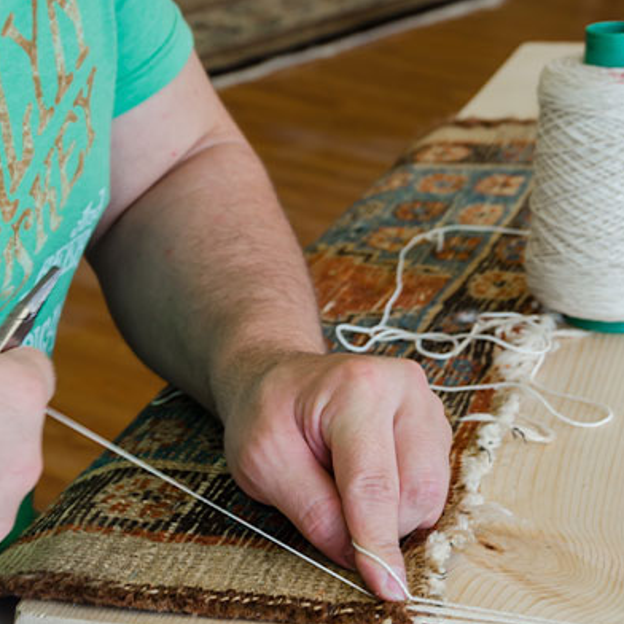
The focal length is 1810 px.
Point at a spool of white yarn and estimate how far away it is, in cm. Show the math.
Pixel: (618, 193)
Edge pixels: (615, 320), (621, 69)
Apparent span = √((621 - 615)² + (320 - 69)²) = 251 px
Actual span ≈ 17.0 cm
Distance = focal length × actual span / apparent span = 1810 × 17.0 / 251 = 122.6 cm
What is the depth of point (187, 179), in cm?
136.3
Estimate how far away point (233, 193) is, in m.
1.357
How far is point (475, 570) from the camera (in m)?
1.011
